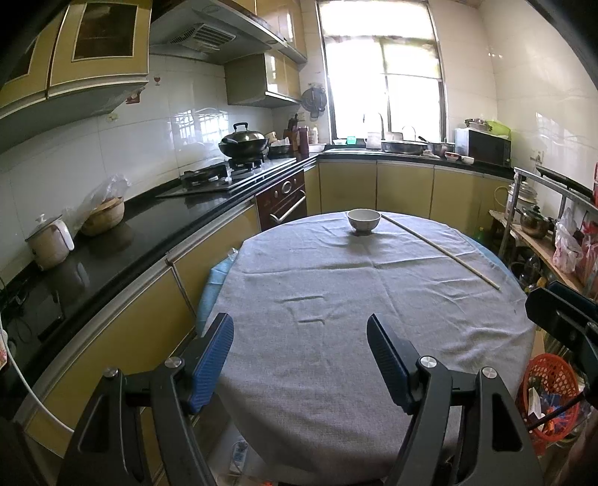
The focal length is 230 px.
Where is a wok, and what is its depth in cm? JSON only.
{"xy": [243, 144], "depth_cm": 112.4}
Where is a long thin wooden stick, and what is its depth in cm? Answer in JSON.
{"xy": [441, 250], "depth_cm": 61.1}
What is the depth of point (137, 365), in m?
0.367
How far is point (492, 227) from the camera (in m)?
1.242
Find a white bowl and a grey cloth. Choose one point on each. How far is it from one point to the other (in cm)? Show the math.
White bowl: at (363, 220), depth ≈ 70.8 cm
Grey cloth: at (336, 299), depth ≈ 48.6 cm
Offset in the image plane ≈ 24.2 cm
Depth offset = 70.8 − 48.6 = 22.2 cm
Straight-line distance = √(offset in the image plane² + depth offset²) = √(24.2² + 22.2²) = 32.8 cm
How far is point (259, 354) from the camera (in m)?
0.375
